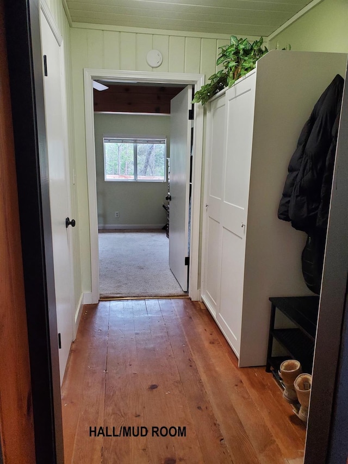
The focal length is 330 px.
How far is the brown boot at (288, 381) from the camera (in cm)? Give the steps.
Opposite edges: (295, 359), (288, 401)
Real size ≈ 23.3 cm
Apparent size = √((295 − 288)² + (401 − 359)²) = 43 px
Distance = focal length × real size / apparent size = 330 × 23.3 / 43 = 178.8 cm
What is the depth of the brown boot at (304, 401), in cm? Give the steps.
Opposite edges: (305, 373), (301, 420)
Real size ≈ 23.7 cm
Apparent size = √((305 − 301)² + (420 − 373)²) = 47 px
Distance = focal length × real size / apparent size = 330 × 23.7 / 47 = 166.4 cm
